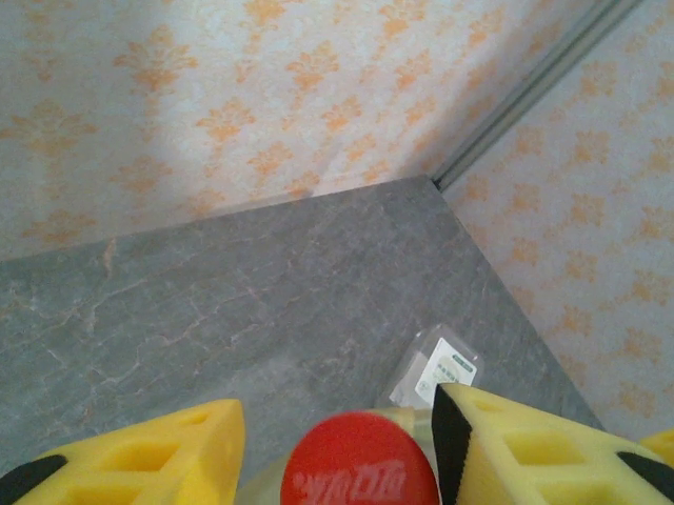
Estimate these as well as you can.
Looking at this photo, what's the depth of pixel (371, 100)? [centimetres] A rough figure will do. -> ~48 centimetres
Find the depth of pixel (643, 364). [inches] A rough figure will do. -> ~25 inches
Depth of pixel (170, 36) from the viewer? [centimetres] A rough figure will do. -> ~28 centimetres
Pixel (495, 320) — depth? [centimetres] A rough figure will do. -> ~65 centimetres
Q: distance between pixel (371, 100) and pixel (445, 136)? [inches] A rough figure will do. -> ~10 inches
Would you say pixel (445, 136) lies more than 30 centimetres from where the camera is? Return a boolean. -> true
